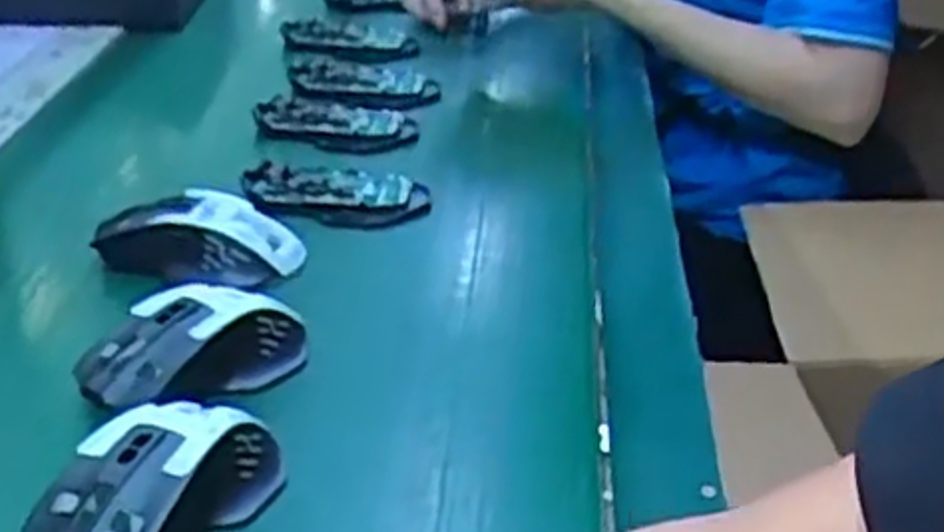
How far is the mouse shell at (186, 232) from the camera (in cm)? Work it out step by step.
Edge pixels: (94, 232), (306, 247)
Physical span ≈ 12.0 cm
Span in pixels = sqrt((306 - 94)^2 + (247 - 232)^2) = 213 px
Focal length ≈ 1250 px
Distance from the camera = focal length * physical span / span in pixels = 1250 * 12.0 / 213 = 70.4 cm
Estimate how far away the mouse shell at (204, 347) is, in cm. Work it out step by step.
Edge pixels: (75, 365), (308, 333)
Physical span ≈ 11.5 cm
Span in pixels = sqrt((308 - 75)^2 + (365 - 333)^2) = 235 px
Distance from the camera = focal length * physical span / span in pixels = 1250 * 11.5 / 235 = 61.2 cm
